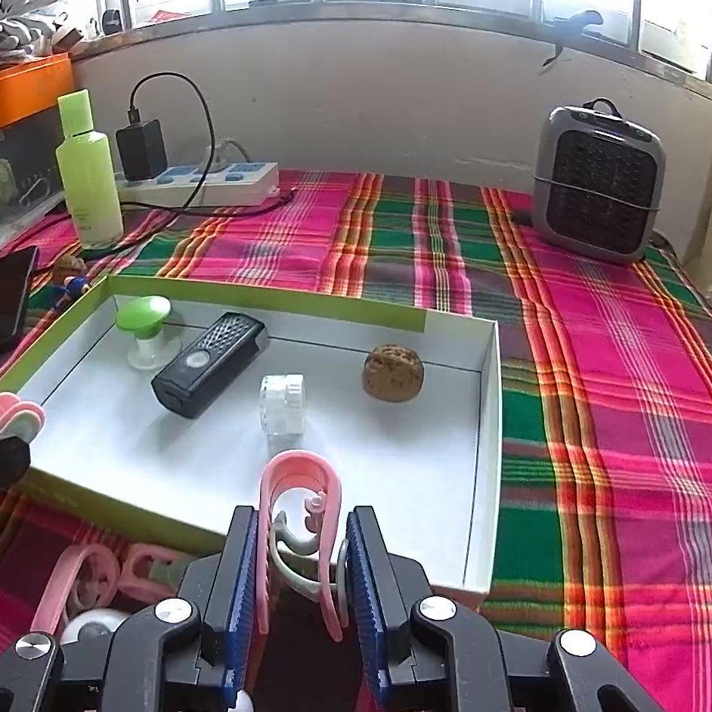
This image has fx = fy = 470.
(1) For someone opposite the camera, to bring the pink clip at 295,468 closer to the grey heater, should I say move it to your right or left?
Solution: left
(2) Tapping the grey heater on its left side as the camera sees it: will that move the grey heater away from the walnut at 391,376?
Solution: yes
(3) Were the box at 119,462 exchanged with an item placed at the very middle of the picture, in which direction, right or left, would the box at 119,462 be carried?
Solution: right
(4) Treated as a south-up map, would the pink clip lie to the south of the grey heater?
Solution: no
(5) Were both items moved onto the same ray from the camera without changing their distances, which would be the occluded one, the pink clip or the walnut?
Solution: the walnut
